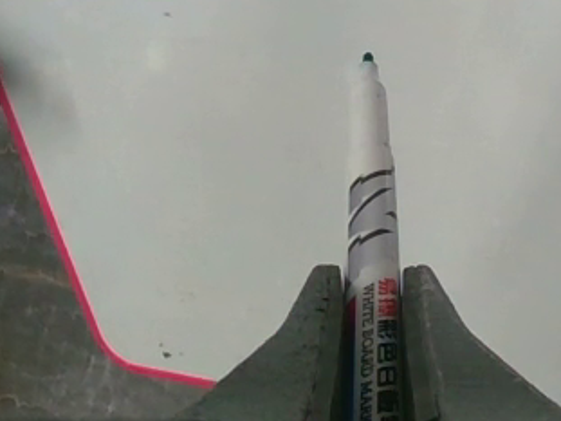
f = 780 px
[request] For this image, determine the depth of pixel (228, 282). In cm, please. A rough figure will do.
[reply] Approximately 42 cm.
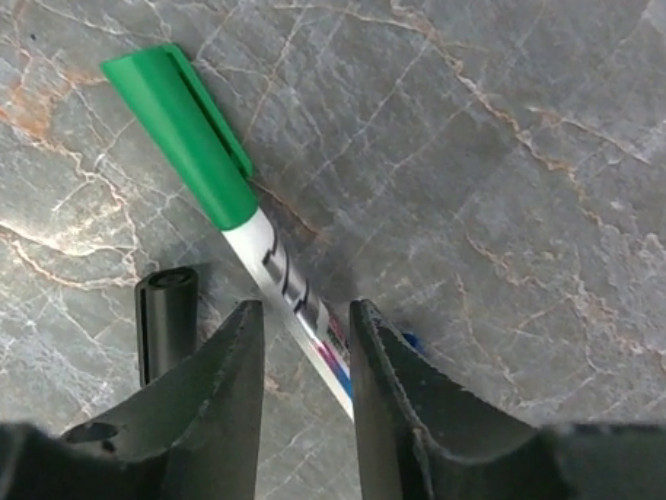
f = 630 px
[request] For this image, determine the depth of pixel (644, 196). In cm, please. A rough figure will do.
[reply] Approximately 16 cm.
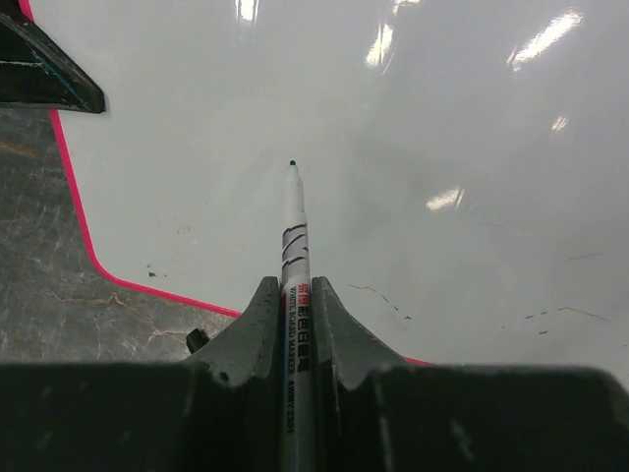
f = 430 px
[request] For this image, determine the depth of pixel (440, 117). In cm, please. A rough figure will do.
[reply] Approximately 20 cm.
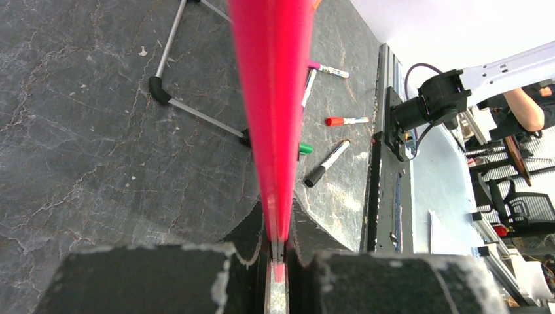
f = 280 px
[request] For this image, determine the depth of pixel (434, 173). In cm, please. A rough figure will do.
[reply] Approximately 73 cm.
